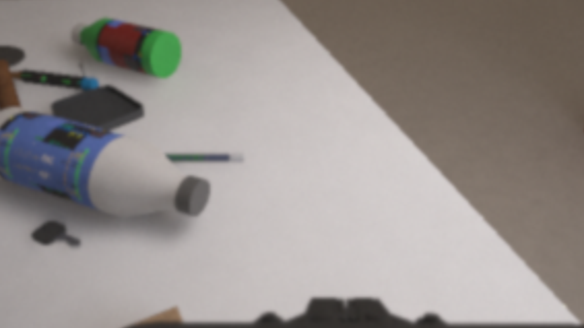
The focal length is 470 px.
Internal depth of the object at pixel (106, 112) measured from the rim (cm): 0.8 cm
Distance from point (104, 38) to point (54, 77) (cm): 7.6 cm
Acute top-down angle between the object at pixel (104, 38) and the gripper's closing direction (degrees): 24°
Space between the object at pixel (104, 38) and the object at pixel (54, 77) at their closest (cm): 3.9 cm
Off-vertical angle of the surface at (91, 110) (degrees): 90°
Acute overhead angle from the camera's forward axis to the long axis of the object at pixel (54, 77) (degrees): 79°
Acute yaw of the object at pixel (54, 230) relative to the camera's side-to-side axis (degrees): 26°
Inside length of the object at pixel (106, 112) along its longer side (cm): 7.7 cm
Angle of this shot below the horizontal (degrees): 36°
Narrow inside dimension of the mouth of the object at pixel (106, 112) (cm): 6.8 cm
